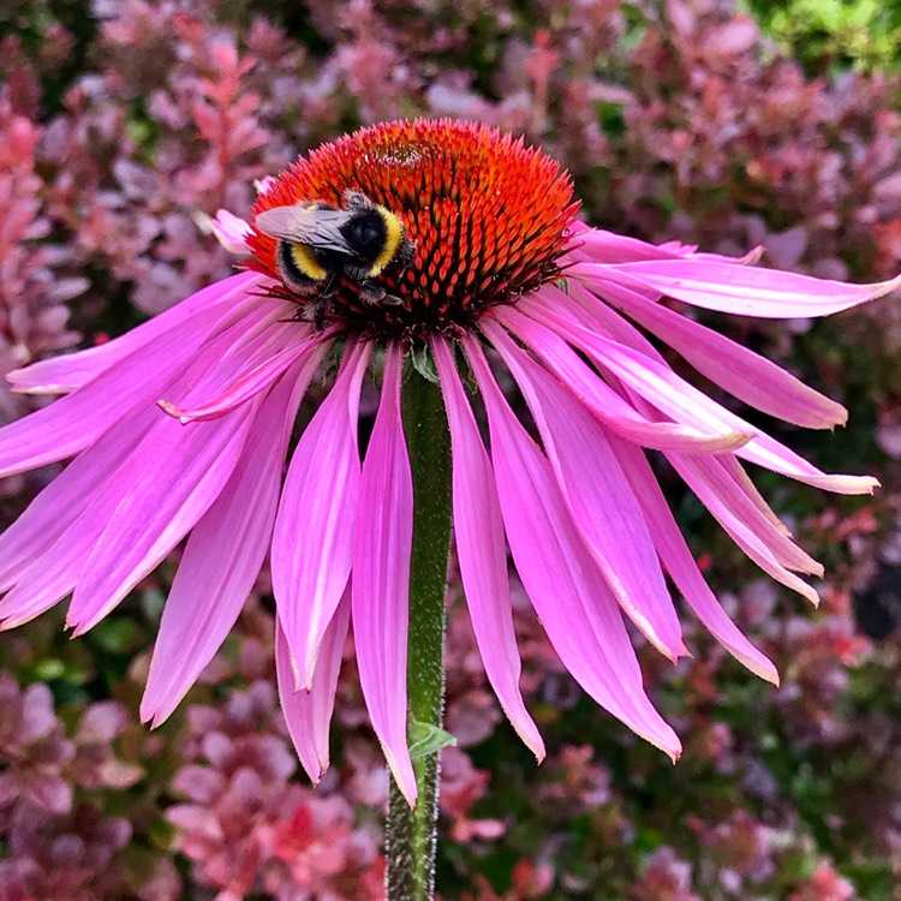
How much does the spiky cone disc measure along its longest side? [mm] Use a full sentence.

The real-world length of the spiky cone disc comes to approximately 36 mm.

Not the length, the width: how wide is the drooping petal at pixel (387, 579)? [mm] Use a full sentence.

The physical width of the drooping petal at pixel (387, 579) comes out to 6 mm.

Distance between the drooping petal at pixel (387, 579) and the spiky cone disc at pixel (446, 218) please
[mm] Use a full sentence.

In the real scene, the drooping petal at pixel (387, 579) and the spiky cone disc at pixel (446, 218) are separated by 47 mm, point to point.

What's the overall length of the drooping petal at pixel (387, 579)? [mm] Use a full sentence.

The real-world length of the drooping petal at pixel (387, 579) comes to approximately 44 mm.

